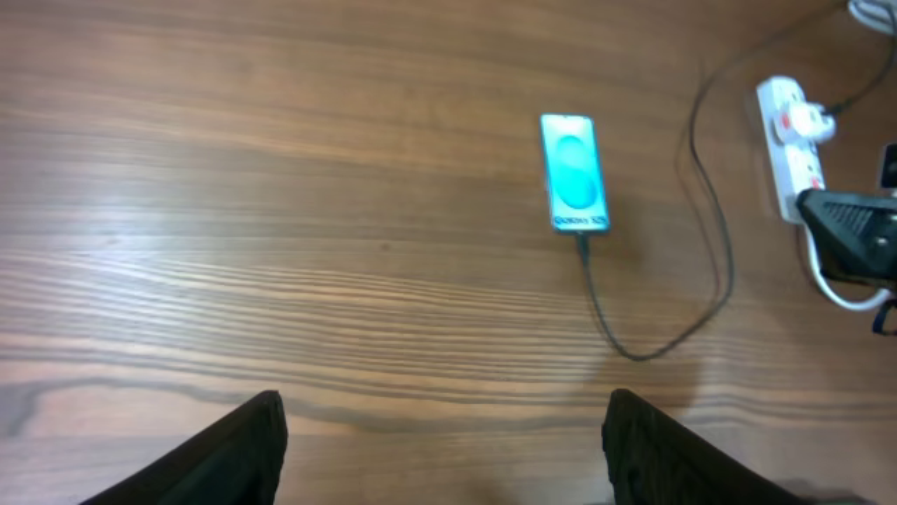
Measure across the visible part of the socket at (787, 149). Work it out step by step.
Actual size ≈ 6.2 cm
Edge pixels: (768, 154), (815, 144)
Size in the image = sqrt((815 - 768)^2 + (154 - 144)^2) = 48 px
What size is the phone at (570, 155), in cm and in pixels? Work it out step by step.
Actual size ≈ 14.5 cm
Edge pixels: (565, 115), (582, 232)
Size in the image = sqrt((582 - 565)^2 + (232 - 115)^2) = 118 px
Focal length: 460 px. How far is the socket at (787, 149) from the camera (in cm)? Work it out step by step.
Distance from the camera = focal length * actual size / size in the image = 460 * 6.2 / 48 = 59.4 cm
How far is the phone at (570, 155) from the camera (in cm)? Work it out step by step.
Distance from the camera = focal length * actual size / size in the image = 460 * 14.5 / 118 = 56.5 cm
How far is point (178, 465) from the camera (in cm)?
6.2
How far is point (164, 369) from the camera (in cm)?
39.5
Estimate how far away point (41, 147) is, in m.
0.412
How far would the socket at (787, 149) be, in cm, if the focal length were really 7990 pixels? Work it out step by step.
Distance from the camera = focal length * actual size / size in the image = 7990 * 6.2 / 48 = 1032.0 cm
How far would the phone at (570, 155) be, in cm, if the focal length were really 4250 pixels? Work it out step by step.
Distance from the camera = focal length * actual size / size in the image = 4250 * 14.5 / 118 = 522.2 cm
